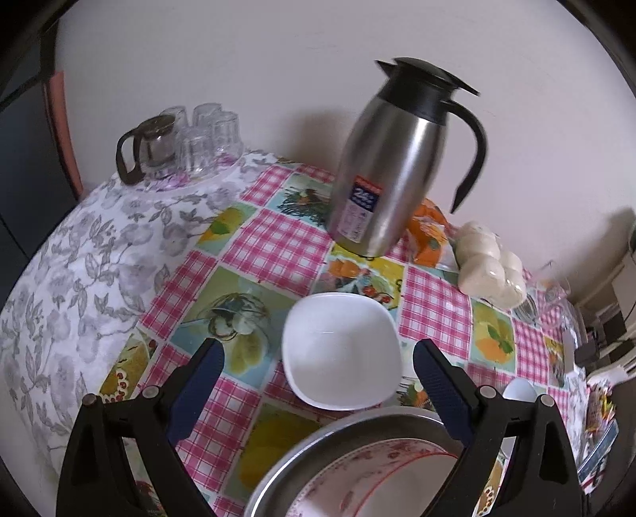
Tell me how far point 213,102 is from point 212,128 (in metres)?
0.15

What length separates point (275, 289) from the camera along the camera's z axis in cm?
29.4

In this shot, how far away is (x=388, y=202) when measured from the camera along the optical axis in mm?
276

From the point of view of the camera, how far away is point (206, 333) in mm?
244

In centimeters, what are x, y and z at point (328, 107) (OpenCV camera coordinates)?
(2.2, -31.6, 38.6)

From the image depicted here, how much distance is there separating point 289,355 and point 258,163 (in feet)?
1.31

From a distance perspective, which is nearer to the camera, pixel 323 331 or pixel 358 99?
pixel 323 331

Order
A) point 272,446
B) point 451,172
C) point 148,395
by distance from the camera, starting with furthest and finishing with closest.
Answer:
point 451,172
point 272,446
point 148,395

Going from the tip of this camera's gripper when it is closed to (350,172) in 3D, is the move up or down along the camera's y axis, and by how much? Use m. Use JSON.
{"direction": "up", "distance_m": 0.157}

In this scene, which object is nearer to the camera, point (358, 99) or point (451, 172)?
point (358, 99)

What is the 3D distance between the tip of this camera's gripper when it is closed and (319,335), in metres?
0.14

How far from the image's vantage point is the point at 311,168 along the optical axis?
46.8 centimetres

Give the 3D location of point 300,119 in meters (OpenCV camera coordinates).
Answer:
(-0.033, -0.308, 0.420)

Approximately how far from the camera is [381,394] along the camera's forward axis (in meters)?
0.19

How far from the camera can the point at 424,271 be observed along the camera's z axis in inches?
14.20

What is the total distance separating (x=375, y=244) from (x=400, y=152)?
5.43 inches

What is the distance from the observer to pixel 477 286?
1.060 feet

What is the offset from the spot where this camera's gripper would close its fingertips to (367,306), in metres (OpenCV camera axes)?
(0.050, -0.003, 0.106)

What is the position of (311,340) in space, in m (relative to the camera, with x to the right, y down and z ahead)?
(-0.006, 0.073, 0.262)

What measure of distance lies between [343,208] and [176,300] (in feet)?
0.80

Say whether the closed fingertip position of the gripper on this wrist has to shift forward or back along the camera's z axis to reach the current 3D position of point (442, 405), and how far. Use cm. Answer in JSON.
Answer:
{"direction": "back", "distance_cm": 5.3}

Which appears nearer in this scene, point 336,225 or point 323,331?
point 323,331

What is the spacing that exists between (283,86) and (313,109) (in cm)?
8.1

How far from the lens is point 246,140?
47.7 centimetres

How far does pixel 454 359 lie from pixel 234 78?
649 mm

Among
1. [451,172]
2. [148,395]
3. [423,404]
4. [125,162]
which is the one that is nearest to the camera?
[148,395]

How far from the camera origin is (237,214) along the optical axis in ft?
1.16
